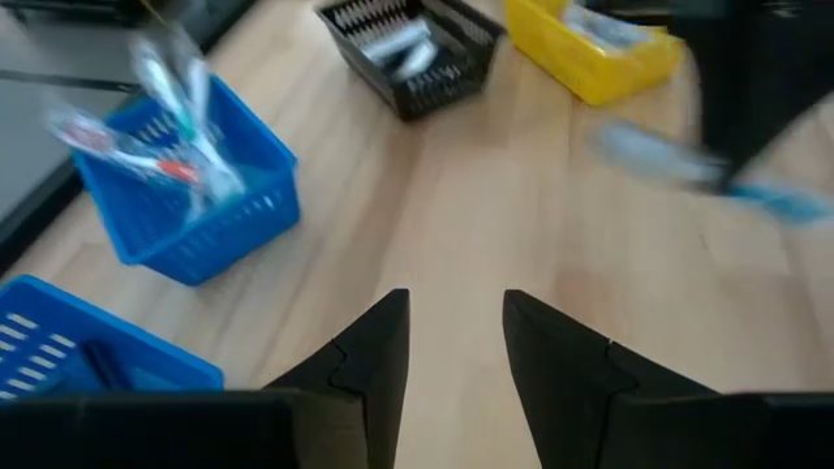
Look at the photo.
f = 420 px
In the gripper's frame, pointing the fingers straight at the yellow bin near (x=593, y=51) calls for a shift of 4.5 in to the right and 3.1 in up.
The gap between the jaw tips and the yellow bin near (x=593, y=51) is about 10.8 in.
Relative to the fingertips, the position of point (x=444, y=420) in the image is lower.
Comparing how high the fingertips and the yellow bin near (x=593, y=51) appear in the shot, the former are lower.
